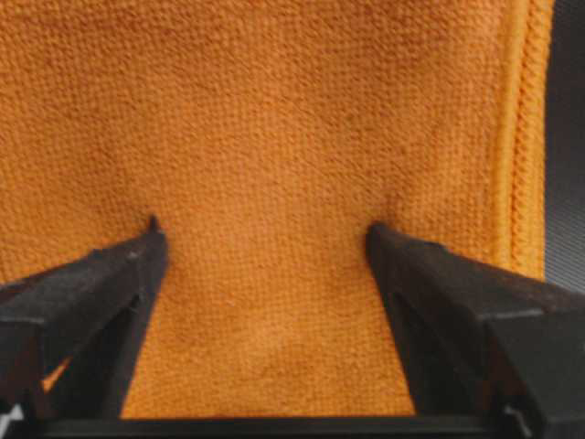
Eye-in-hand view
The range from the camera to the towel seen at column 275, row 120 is 152 millimetres.
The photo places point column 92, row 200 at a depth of 158 millimetres.
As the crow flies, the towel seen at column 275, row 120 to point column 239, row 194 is 22 millimetres.
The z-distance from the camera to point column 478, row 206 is 145 millimetres.
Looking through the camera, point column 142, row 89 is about 129 millimetres away.
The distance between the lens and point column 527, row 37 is 119 millimetres.
